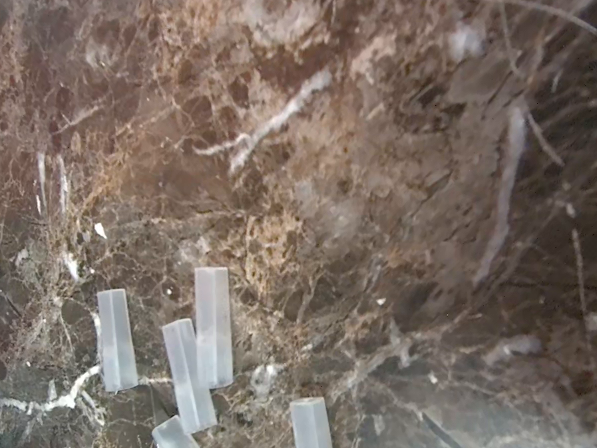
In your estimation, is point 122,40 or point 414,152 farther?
point 122,40

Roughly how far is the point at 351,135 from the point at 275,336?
0.227ft

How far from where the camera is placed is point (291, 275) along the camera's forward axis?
15.0cm

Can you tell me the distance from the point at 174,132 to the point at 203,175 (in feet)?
0.07

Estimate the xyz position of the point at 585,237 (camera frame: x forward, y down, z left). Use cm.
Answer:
(9.6, 0.3, -6.7)

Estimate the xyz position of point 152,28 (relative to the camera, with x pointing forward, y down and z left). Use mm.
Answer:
(181, -64, 51)

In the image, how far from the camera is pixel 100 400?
0.23 metres

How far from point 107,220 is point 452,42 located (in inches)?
6.26

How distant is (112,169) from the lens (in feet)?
0.67

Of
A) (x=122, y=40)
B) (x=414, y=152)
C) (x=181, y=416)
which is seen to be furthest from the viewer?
(x=122, y=40)

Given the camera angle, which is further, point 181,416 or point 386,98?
point 181,416

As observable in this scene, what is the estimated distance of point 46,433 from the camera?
10.51 inches

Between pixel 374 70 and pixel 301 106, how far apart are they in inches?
1.03

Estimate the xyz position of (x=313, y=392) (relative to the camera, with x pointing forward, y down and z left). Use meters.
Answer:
(0.148, 0.054, -0.005)

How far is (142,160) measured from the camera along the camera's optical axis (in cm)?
19.1

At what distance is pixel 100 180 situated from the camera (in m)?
0.21

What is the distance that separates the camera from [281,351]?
0.509ft

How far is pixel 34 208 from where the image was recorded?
0.806ft

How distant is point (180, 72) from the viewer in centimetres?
17.4

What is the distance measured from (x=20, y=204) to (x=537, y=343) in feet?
0.82

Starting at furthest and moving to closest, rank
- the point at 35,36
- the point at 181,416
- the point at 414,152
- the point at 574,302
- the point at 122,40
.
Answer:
1. the point at 35,36
2. the point at 122,40
3. the point at 181,416
4. the point at 414,152
5. the point at 574,302

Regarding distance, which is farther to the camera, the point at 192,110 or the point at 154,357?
the point at 154,357

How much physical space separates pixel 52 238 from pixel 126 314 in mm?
62
